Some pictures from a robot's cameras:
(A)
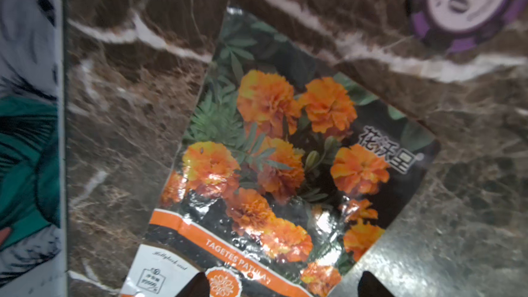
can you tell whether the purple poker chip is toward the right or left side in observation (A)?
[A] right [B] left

A

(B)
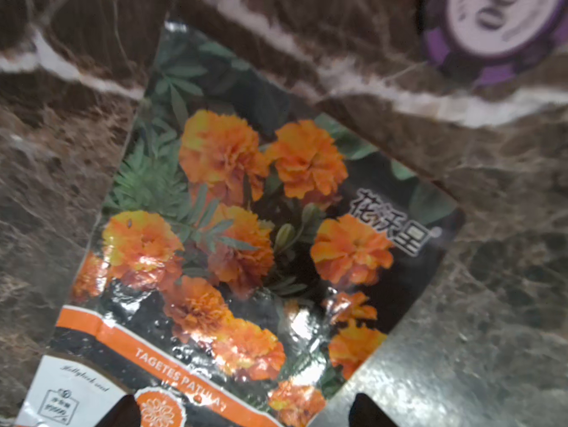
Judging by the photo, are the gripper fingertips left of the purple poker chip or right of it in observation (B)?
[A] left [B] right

A

